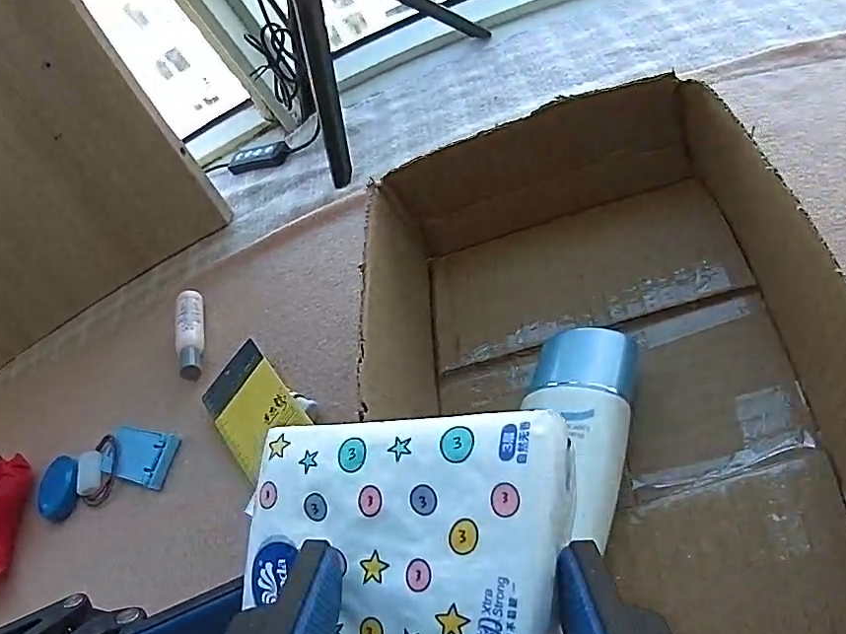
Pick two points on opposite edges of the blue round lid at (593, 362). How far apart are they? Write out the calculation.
Actual size ≈ 3.9 cm
Opposite edges: (539, 356), (636, 368)
Size in the image = √((636 − 539)² + (368 − 356)²) = 98 px
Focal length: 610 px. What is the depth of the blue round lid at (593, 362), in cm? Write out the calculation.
Distance from the camera = focal length × actual size / size in the image = 610 × 3.9 / 98 = 24.3 cm
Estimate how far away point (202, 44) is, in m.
0.474
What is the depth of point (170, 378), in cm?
39.7
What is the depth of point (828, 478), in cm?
19.0
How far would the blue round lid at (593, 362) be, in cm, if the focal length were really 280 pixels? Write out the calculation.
Distance from the camera = focal length × actual size / size in the image = 280 × 3.9 / 98 = 11.1 cm
